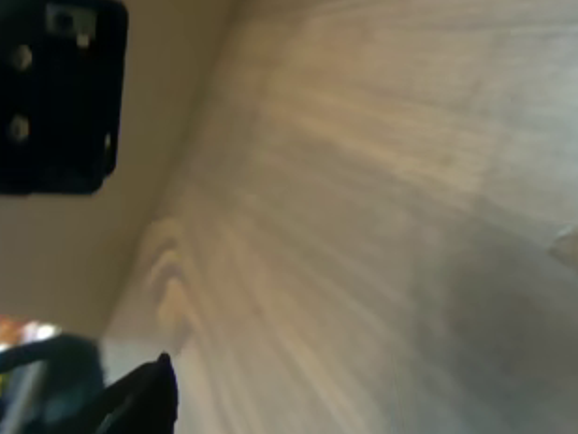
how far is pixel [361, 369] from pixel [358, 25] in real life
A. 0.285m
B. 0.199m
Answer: A. 0.285m
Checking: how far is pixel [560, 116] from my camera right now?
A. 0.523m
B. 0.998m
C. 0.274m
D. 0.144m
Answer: C. 0.274m
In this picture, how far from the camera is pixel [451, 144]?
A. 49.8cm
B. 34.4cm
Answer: B. 34.4cm
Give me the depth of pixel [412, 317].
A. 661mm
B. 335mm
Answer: B. 335mm
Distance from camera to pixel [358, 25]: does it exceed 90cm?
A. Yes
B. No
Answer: B. No
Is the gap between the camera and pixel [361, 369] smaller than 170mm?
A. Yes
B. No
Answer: B. No
